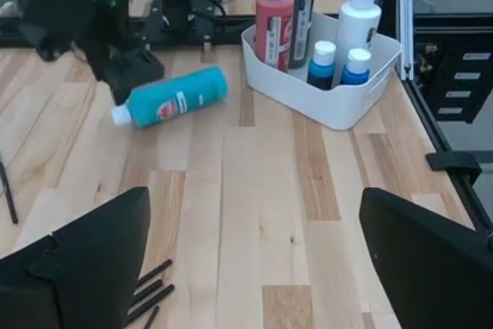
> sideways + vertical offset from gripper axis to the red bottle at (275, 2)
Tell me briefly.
Just 0.049 m right and 0.050 m up.
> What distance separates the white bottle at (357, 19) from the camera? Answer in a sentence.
The white bottle at (357, 19) sits about 0.466 m away.
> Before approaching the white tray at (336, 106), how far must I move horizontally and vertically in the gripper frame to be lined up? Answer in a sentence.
To line the gripper up with the white tray at (336, 106) in its own frame, it should move 0.127 m right and 0.075 m down.
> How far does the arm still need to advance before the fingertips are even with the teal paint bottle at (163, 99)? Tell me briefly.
0.413 m or so.
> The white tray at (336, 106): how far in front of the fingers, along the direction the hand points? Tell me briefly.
About 0.385 m, forward only.
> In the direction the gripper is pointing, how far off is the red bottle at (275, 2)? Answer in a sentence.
It's 0.430 m.
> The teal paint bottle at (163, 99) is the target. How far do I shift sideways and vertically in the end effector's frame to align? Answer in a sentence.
Aligning the claw with the teal paint bottle at (163, 99) in the tool frame takes 0.099 m left and 0.073 m down.
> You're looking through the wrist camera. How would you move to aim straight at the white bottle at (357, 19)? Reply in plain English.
Needs 0.145 m right and 0.032 m up to point at the white bottle at (357, 19).
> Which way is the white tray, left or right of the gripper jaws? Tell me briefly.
Going by the photo, right.
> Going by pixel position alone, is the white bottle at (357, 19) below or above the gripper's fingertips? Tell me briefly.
In the image, the white bottle at (357, 19) is above the gripper's fingertips.
